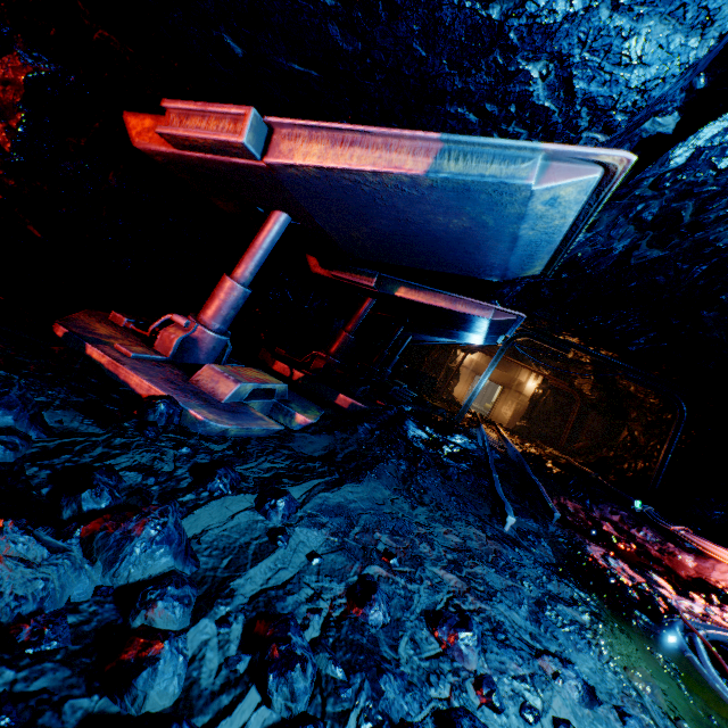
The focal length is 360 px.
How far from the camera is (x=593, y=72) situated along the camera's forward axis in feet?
4.84

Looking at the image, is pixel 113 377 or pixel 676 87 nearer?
pixel 676 87

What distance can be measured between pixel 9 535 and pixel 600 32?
2.45 m

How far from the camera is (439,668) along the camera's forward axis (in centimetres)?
141

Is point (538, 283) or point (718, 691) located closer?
point (718, 691)

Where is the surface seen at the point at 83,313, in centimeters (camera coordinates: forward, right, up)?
(307, -237, 43)

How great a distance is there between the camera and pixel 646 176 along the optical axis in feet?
10.5

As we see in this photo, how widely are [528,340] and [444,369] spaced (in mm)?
4919

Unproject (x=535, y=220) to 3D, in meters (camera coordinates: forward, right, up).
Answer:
(2.14, 1.01, 0.85)

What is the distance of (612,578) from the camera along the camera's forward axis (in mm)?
3570

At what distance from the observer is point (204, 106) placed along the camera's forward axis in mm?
2150

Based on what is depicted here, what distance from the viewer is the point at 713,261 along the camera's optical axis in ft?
12.4

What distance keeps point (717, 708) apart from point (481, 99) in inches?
150

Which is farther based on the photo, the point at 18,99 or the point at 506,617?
the point at 18,99

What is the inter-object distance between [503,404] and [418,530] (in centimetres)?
2195

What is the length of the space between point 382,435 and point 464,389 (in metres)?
19.9

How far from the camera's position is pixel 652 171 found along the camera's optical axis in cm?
316

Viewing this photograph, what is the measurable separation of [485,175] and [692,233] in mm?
2741

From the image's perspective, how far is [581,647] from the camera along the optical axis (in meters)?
2.07

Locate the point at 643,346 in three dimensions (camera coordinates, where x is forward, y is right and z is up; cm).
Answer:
(877, 672, 42)

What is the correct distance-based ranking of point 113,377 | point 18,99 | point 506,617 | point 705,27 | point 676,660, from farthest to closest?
1. point 18,99
2. point 676,660
3. point 113,377
4. point 506,617
5. point 705,27

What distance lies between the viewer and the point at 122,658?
876 millimetres

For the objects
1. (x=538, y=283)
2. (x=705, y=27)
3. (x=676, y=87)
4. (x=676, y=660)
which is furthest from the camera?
(x=538, y=283)
